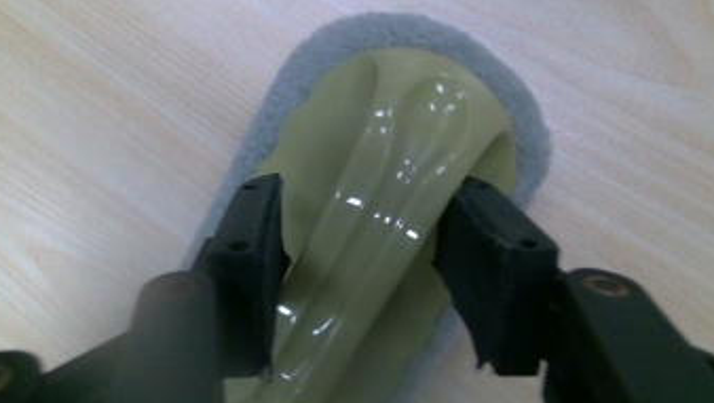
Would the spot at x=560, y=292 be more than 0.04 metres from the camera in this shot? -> yes
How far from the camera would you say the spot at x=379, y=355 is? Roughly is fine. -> 12 centimetres
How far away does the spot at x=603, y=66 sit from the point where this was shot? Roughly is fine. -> 14 centimetres
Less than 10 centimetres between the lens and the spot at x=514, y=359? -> yes
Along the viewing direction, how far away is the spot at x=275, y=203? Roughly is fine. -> 9 centimetres
